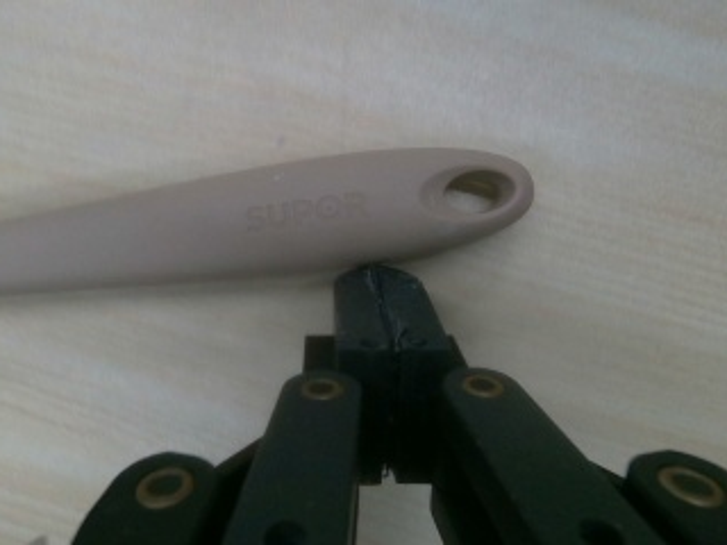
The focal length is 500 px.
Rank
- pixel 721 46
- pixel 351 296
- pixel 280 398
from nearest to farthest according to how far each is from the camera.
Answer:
pixel 280 398 → pixel 351 296 → pixel 721 46

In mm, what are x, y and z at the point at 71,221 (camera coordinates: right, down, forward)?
(-69, -12, 111)

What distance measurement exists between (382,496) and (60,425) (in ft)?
0.30

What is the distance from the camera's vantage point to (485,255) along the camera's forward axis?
0.12 m

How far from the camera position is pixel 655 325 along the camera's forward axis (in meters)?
0.12

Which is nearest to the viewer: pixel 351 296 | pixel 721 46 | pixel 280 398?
pixel 280 398

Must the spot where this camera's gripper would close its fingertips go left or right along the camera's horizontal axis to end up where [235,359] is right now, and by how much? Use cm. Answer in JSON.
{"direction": "left", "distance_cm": 3.5}

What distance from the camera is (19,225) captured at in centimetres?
11.3

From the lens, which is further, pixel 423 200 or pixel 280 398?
pixel 423 200

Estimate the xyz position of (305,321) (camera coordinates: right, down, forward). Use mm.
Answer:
(-15, 13, 126)

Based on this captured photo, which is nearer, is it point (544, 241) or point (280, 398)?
point (280, 398)

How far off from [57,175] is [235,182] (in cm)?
5.2

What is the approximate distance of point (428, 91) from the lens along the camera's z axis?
0.12 meters

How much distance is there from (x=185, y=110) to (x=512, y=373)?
10.4cm

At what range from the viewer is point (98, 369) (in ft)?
0.43

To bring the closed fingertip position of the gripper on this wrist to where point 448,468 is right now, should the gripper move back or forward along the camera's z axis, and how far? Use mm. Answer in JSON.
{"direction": "back", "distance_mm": 41}

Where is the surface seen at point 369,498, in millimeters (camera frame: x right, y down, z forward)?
(1, 59, 130)

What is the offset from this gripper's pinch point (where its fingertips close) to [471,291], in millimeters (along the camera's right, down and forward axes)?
(26, -2, 11)

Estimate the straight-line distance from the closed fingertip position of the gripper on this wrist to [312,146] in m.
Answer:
0.04

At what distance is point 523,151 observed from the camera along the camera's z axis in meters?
0.12

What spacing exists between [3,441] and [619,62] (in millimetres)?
188

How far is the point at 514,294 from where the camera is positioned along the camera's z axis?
123 millimetres

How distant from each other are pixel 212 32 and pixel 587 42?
87 mm

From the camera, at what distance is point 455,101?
0.383ft

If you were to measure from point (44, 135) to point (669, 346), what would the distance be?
0.16 meters

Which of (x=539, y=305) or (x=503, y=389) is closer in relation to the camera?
(x=503, y=389)

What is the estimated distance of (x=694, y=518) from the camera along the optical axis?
0.171 ft
